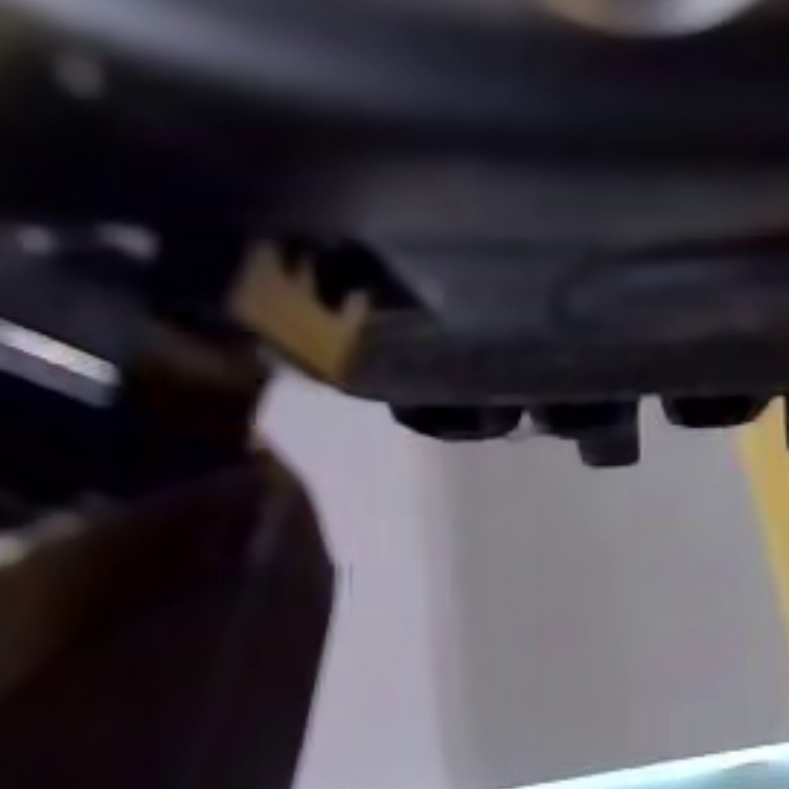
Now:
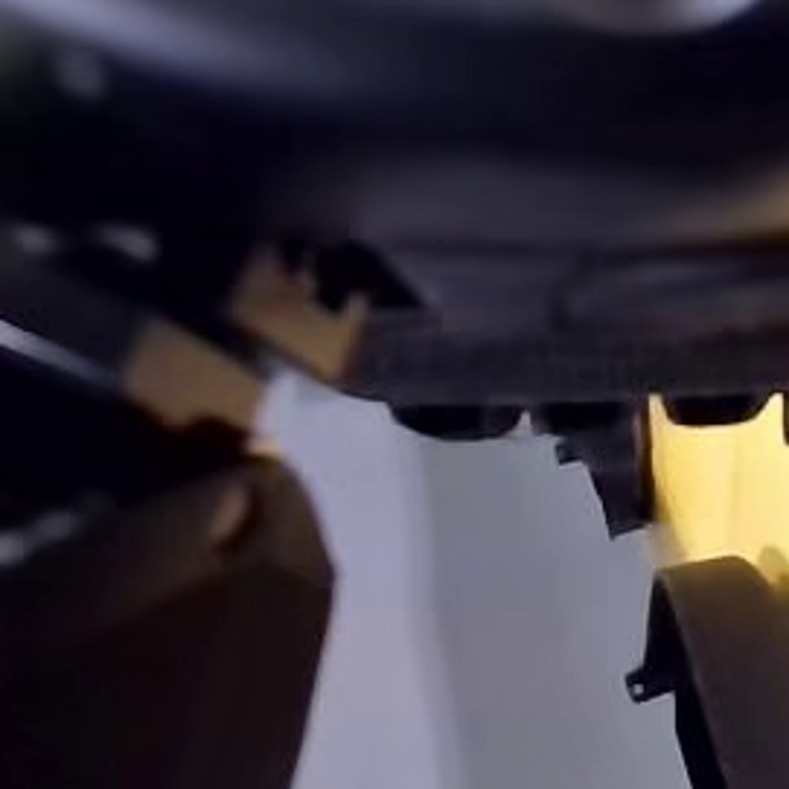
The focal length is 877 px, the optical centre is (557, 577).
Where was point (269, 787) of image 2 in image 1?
on the gripper
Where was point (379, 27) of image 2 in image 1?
on the gripper
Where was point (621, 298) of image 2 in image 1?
on the gripper
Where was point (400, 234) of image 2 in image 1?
on the gripper
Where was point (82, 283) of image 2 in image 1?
on the gripper
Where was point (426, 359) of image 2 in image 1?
on the gripper
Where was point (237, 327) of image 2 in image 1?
on the gripper
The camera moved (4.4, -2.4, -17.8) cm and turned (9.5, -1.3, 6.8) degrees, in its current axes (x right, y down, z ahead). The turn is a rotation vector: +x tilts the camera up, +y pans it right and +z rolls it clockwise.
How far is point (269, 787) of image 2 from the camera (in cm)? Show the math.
Match in image 1: it moves with the camera, so can't triangulate
Depth by eye ≈ 7.5 cm
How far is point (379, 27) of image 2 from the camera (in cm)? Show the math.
Match in image 1: it moves with the camera, so can't triangulate
Depth by eye ≈ 4.2 cm
